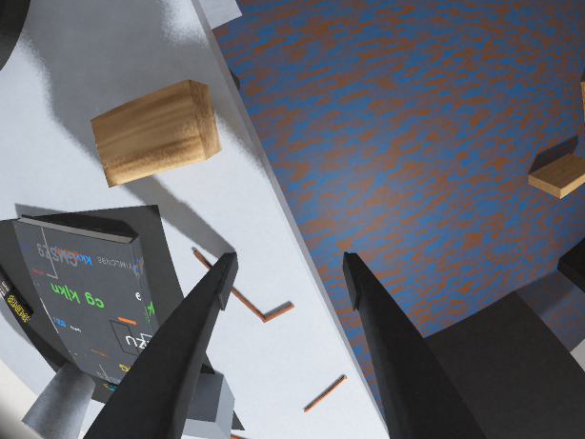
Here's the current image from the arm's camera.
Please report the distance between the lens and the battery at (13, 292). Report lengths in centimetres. The camera is 15.0 cm from the battery at (13, 292).
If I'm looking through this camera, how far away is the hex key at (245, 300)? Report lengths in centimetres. Roughly 15.1 cm.
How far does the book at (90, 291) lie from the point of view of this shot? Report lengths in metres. The camera is 0.138 m from the book at (90, 291).
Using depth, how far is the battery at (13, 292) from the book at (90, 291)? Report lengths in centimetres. roughly 15.0 cm
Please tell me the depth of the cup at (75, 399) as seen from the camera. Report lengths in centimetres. Depth: 17.2 cm.
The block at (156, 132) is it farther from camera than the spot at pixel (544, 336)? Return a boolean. False
